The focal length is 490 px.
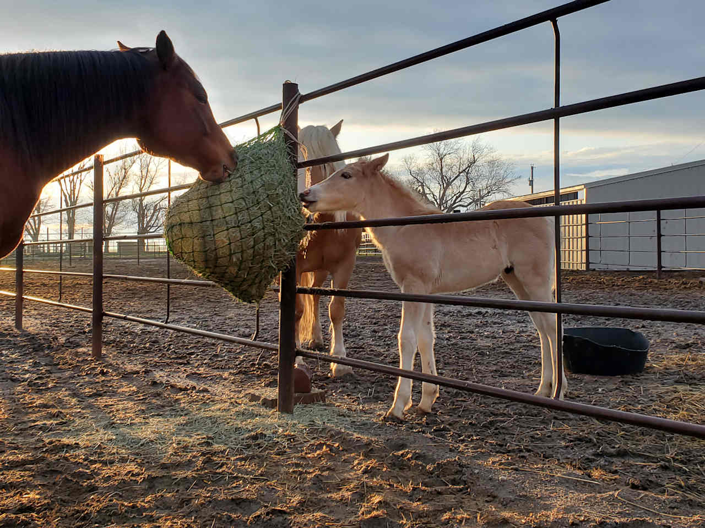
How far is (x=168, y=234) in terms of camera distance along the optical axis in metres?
2.13

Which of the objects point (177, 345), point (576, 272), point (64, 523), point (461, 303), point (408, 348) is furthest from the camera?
point (576, 272)

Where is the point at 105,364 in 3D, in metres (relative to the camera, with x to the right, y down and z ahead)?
(-1.97, 0.80, 3.89)

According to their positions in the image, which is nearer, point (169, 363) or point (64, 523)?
point (64, 523)

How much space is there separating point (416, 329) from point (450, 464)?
38.0 inches

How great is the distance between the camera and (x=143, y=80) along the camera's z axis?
6.81 ft

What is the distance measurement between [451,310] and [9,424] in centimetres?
565

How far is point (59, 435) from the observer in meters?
2.40

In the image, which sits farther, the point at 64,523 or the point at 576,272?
the point at 576,272

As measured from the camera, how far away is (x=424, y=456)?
2127mm

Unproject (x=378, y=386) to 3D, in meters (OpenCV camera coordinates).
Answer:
(0.18, 0.85, 3.38)

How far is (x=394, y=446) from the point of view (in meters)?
2.24

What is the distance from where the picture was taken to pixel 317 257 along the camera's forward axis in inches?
161

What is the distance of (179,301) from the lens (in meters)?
8.34

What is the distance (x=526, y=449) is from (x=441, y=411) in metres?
0.64

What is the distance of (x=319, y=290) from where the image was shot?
270cm

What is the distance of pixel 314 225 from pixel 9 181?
4.46 feet

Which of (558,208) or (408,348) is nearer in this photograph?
(558,208)

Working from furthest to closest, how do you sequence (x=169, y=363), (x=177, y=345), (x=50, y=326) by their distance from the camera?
(x=50, y=326)
(x=177, y=345)
(x=169, y=363)

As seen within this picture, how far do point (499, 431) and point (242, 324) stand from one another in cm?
394

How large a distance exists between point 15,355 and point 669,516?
4752mm

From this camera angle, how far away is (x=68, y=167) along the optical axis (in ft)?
6.69

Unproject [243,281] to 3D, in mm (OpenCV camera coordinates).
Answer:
(-486, 79, 2174)
